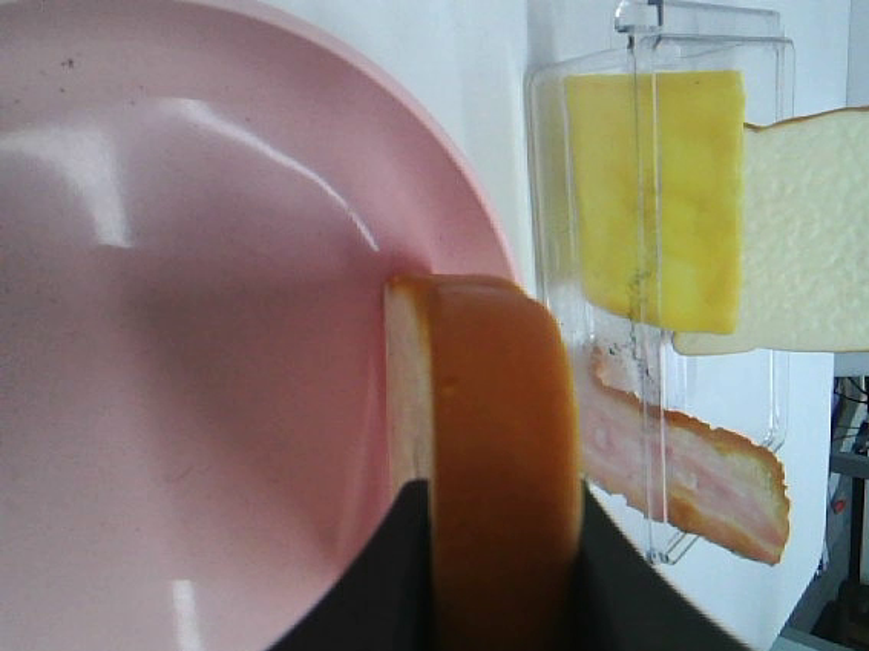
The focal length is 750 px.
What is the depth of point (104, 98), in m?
0.15
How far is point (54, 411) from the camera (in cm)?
15.0
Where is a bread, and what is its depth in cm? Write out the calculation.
Location: (863, 198)
Edge pixels: (824, 114), (830, 349)
Apparent size = sqrt((830 - 824)^2 + (349 - 114)^2) = 235 px
Physical size ≈ 9.9 cm
Distance from the camera = focal length * physical size / apparent size = 750 * 9.9 / 235 = 31.6 cm
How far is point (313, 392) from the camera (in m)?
0.20
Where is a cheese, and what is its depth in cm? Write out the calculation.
Location: (621, 134)
Edge pixels: (655, 75), (655, 323)
Apparent size = 323 - 75 = 248 px
Physical size ≈ 7.8 cm
Distance from the camera = focal length * physical size / apparent size = 750 * 7.8 / 248 = 23.6 cm
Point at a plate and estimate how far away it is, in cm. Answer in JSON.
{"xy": [219, 183], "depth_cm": 16.9}
